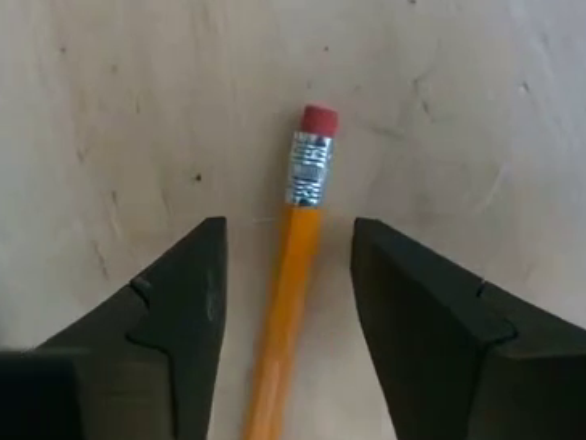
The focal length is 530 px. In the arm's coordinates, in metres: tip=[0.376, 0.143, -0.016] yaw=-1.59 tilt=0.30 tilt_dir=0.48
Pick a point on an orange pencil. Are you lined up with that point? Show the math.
Orange pencil: at (311, 141)
Where the gripper would land: (300, 242)
Error right in the picture ≈ 0.003 m
Error up in the picture ≈ 0.022 m
Picture right, in the arm's axes = (cos(yaw), sin(yaw)) = (cos(-1.59), sin(-1.59)) = (-0.019, -1.000)
Picture up, in the arm's axes = (-sin(yaw), cos(yaw)) = (1.000, -0.019)
Move = error right × picture right + error up × picture up = 0.003 × (-0.019, -1.000) + 0.022 × (1.000, -0.019) = (0.022, -0.003) m
Target = tip + move = (0.376, 0.143) + (0.022, -0.003) = (0.398, 0.140) m
Distance to move = √(0.022² + (-0.003)²) = 0.022 m
Lined up (within 0.02 m)? 0.022 ≥ 0.02, so no
